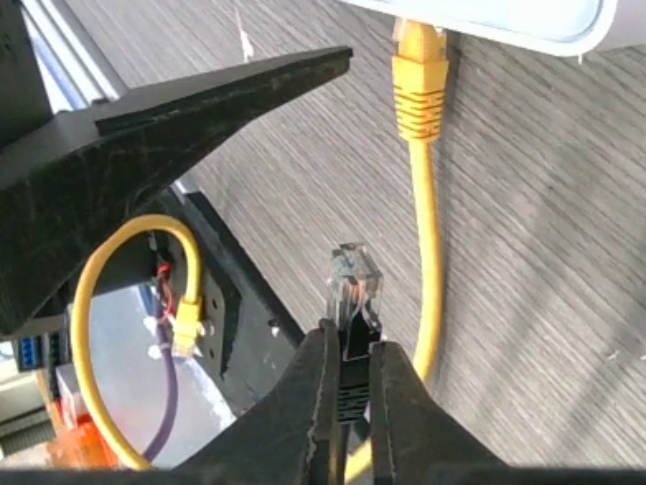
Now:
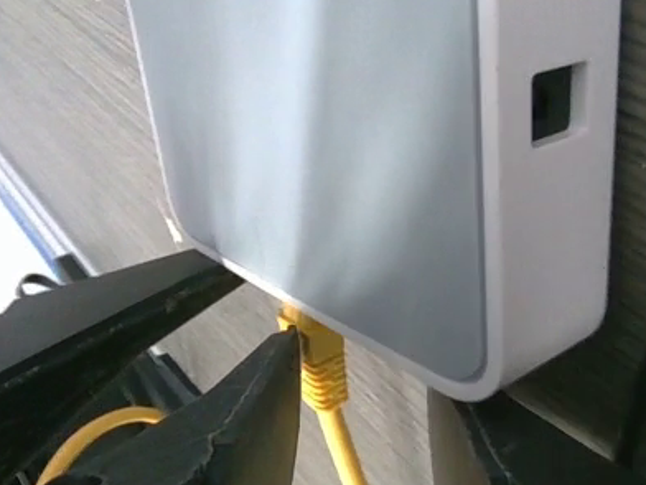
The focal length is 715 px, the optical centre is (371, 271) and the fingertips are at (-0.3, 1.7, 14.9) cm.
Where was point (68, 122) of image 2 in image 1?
out of view
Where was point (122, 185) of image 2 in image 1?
[198, 5]
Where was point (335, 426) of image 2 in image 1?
[423, 158]
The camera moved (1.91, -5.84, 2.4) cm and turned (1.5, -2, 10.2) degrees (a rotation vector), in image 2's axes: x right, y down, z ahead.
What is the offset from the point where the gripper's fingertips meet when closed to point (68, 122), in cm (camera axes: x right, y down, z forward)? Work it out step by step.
Match in image 1: out of view, so can't triangulate
Depth by eye ≈ 32.0 cm
Right of the camera = (x - centre x) × depth / focal length = (68 - 371) × 32.0 / 715 = -13.6 cm
Down from the camera = (y - centre y) × depth / focal length = (122 - 271) × 32.0 / 715 = -6.7 cm
Offset = (right, down, depth) - fingertips = (-13.6, -6.7, 32.0) - (-0.3, 1.7, 14.9) = (-13.3, -8.4, 17.1) cm
Between the fingers? no
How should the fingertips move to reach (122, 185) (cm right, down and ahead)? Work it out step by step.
Match in image 1: (198, 5)
Lens distortion: small
Corrected for the turn = (198, 5) rotated by (-1.5, 2, -10.2) degrees = (184, 60)
Parallax in y = 60 - 185 = -125 px
Pixels from centre = 60 - 271 = -211 px
Depth = (focal length × move down - pixels from centre × move ahead) / parallax = (715 × (-5.84) - (-211) × 2.4) / (-125) = (-4175.6 - (-506.4)) / (-125) = -3669.2 / (-125) = 29.4 cm
Right of the camera = (x - centre x) × depth / focal length = (122 - 371) × 29.4 / 715 = -10.2 cm
Down from the camera = (y - centre y) × depth / focal length = (185 - 271) × 29.4 / 715 = -3.5 cm
Offset = (right, down, depth) - fingertips = (-10.2, -3.5, 29.4) - (-0.3, 1.7, 14.9) = (-9.9, -5.2, 14.5) cm
Between the fingers? no
